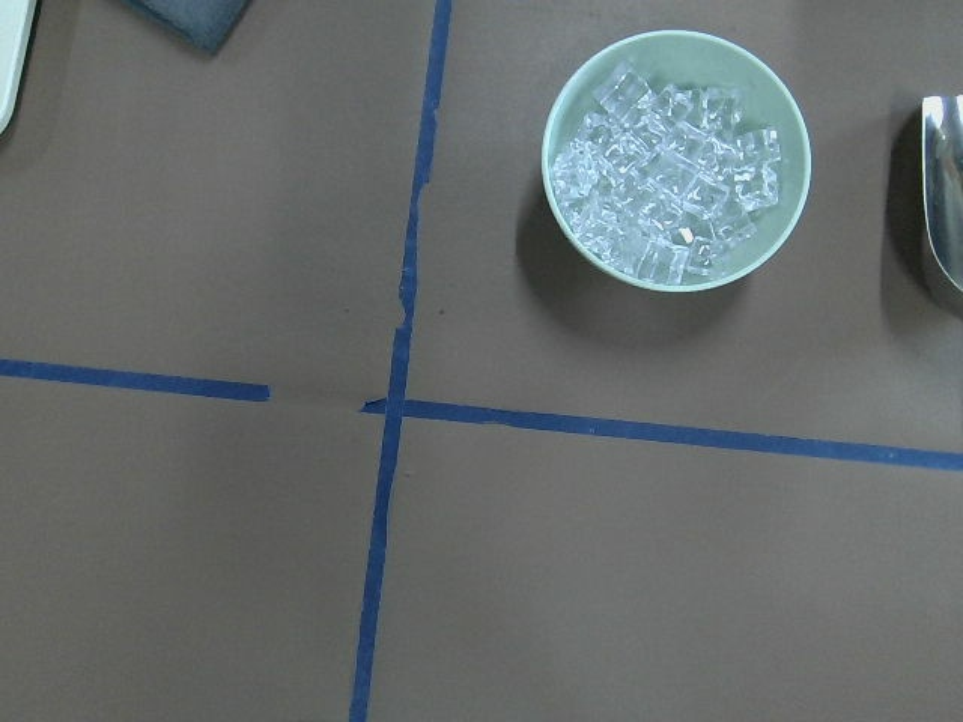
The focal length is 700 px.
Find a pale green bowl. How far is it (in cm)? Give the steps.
Location: (549, 151)
Edge pixels: (542, 161), (810, 161)
Span in the image = 810 - 542 = 268 px
Physical span ≈ 13.5 cm
Depth = focal length · physical span / span in the image = 700 · 13.5 / 268 = 35.3 cm
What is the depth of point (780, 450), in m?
0.395
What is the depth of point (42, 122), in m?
0.411
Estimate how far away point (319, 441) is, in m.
0.396
